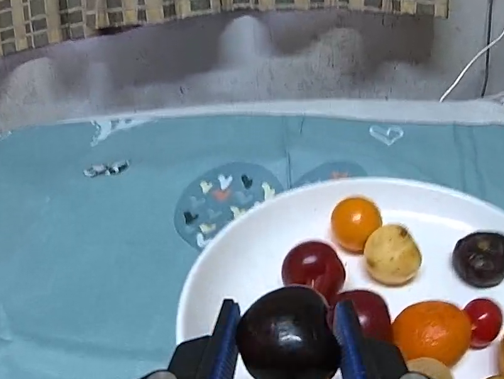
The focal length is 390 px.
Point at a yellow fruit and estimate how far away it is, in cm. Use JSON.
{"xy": [392, 255], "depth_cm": 23.7}
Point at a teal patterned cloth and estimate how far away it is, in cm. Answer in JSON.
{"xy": [39, 269], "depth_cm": 26.2}
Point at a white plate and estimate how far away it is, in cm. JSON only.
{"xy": [239, 264], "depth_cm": 24.9}
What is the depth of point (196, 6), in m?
0.737
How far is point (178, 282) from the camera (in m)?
0.261
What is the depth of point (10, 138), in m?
0.475
